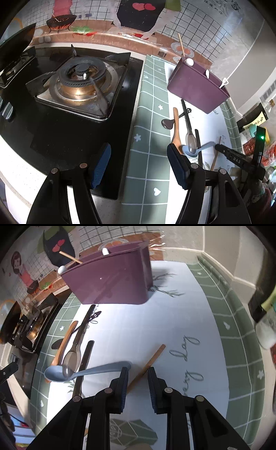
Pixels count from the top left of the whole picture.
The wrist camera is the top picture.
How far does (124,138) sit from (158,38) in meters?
0.408

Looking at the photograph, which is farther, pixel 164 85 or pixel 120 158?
pixel 164 85

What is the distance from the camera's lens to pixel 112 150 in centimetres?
16.8

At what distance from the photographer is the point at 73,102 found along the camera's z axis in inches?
7.29

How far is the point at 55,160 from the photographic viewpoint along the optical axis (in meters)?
0.123

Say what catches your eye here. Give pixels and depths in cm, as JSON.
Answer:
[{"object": "gas stove", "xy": [77, 89], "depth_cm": 18.6}, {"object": "box", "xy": [197, 85], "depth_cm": 25.2}, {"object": "utensils", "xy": [190, 135], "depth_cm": 22.9}]

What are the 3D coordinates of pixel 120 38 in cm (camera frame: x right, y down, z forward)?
(-7.7, -32.4, 34.9)

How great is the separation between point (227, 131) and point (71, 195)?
1.651 ft

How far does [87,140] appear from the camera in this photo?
16.2 centimetres

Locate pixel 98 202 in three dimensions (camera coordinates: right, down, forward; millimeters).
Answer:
(-62, 132, 112)

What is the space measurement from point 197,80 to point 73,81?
0.298 metres

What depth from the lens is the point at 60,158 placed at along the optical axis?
130 mm

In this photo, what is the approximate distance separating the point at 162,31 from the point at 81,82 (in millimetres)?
369

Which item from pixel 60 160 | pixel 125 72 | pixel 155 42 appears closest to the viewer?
pixel 60 160

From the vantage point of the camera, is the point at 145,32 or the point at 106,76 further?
the point at 145,32

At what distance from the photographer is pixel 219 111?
360 mm

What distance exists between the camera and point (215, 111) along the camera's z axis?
0.344 meters

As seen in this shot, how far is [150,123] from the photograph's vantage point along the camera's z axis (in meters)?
0.219
